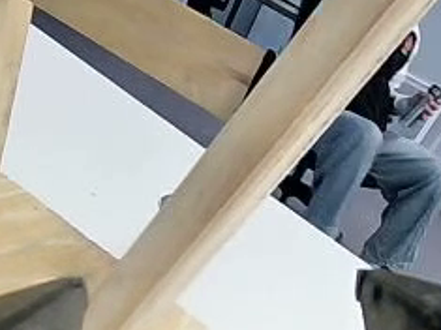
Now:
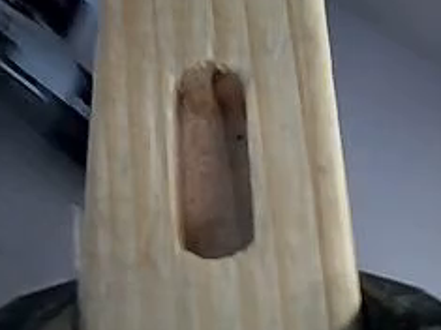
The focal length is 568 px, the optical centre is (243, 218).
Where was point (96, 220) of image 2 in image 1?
moved
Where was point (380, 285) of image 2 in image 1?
on the gripper
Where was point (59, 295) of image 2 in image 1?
on the gripper
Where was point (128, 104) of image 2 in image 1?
moved
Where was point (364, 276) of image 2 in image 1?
on the gripper
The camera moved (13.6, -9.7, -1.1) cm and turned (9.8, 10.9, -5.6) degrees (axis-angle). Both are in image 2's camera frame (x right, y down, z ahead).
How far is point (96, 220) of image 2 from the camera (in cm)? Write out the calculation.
Match in image 1: it moved, so can't triangulate
Estimated depth ≈ 8.3 cm
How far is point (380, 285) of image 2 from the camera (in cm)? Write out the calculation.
Match in image 1: it moves with the camera, so can't triangulate
Estimated depth ≈ 8.2 cm
